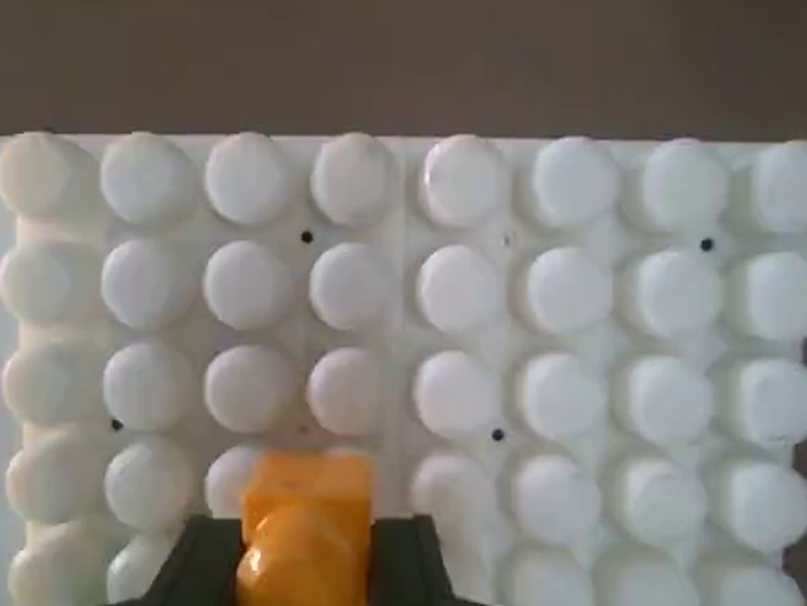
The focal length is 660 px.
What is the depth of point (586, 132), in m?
0.219
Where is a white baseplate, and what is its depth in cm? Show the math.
Position in the image: (557, 332)
Opposite edges: (19, 419), (800, 440)
Size in pixels = √((800 - 19)² + (440 - 419)²) = 781 px
Real size ≈ 23.5 cm
Distance from the camera = focal length × real size / size in pixels = 660 × 23.5 / 781 = 19.9 cm
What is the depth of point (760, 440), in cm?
19.1
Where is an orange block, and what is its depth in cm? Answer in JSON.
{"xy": [301, 578], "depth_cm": 11.7}
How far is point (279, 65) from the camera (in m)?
0.220
